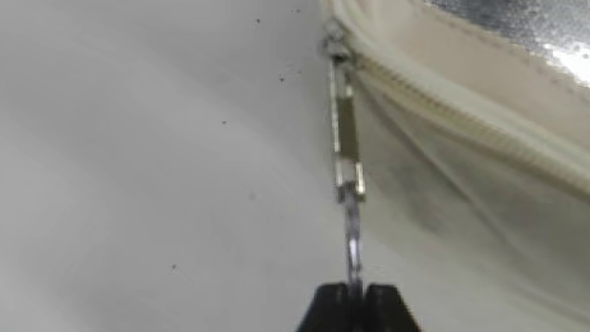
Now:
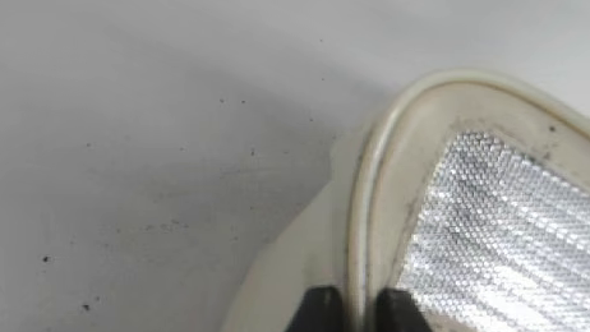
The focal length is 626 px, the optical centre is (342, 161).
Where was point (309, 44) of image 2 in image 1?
out of view
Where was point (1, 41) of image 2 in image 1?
out of view
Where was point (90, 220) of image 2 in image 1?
out of view
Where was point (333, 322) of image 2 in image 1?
on the gripper
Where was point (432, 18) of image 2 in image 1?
out of view
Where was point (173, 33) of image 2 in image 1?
out of view
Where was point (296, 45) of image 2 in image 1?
out of view
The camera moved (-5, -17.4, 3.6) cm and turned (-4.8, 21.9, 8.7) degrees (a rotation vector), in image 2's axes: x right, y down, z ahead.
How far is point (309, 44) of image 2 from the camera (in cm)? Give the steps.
Same point in image 1: out of view, so can't triangulate
Depth by eye ≈ 31.2 cm
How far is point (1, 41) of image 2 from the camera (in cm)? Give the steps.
Same point in image 1: out of view, so can't triangulate
Depth by eye ≈ 27.3 cm
